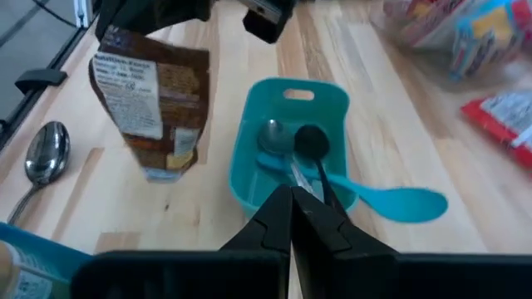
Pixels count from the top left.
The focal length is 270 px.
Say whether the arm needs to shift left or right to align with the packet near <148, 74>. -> left
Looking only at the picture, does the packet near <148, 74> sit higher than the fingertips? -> yes
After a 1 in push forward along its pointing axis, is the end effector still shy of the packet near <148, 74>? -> yes
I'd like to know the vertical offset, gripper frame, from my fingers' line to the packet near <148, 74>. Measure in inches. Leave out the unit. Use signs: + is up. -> 1.7
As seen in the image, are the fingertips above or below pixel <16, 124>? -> below
